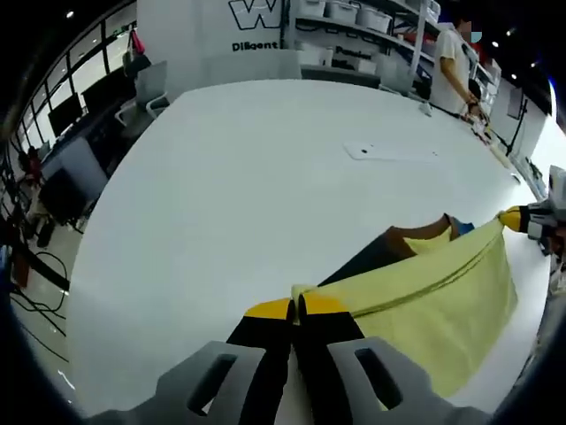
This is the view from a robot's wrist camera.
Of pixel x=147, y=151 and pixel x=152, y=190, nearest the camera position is pixel x=152, y=190.
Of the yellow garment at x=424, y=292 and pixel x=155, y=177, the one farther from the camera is pixel x=155, y=177.
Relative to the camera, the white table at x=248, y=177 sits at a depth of 24 cm.
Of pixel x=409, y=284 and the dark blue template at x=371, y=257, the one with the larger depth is the dark blue template at x=371, y=257.
